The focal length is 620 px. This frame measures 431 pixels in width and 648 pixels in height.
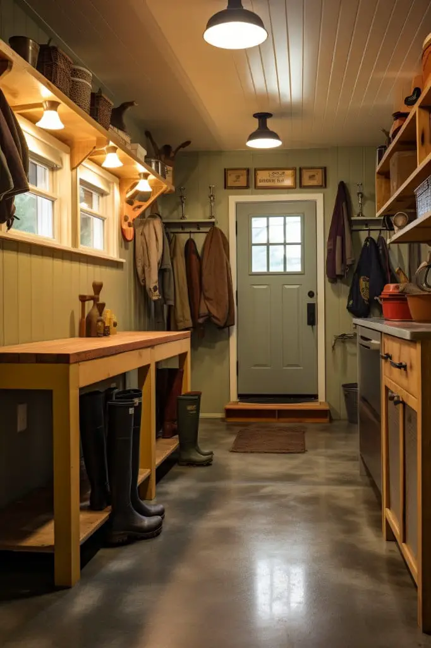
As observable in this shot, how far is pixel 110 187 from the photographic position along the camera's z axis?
14.3 ft

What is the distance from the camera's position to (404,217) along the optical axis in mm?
3346

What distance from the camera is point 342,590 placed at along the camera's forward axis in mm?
2195

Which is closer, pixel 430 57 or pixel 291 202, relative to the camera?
pixel 430 57

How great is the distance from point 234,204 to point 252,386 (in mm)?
1792

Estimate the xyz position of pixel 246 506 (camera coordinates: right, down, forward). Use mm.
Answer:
(162, 946, 3199)

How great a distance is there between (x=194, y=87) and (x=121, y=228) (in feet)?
3.69

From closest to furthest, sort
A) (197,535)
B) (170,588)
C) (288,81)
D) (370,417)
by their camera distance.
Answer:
(170,588), (197,535), (370,417), (288,81)

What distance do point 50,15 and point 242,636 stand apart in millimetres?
3028

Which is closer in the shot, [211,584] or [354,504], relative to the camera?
[211,584]

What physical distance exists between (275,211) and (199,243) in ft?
2.62

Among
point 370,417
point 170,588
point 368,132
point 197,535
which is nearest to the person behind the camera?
point 170,588

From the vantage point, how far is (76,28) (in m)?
3.38

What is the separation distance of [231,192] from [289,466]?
9.79 ft

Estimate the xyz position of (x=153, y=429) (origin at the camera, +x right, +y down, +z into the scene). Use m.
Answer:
(-0.33, 0.57, 3.31)

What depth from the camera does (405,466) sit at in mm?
2250

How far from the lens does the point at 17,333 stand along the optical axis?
9.49 ft

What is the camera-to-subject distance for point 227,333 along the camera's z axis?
19.9 ft

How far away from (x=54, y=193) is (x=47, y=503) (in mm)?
1671

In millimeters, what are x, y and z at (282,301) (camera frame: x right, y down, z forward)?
(650, -219, 6012)

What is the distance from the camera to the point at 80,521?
98.7 inches

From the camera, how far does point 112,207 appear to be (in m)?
4.38
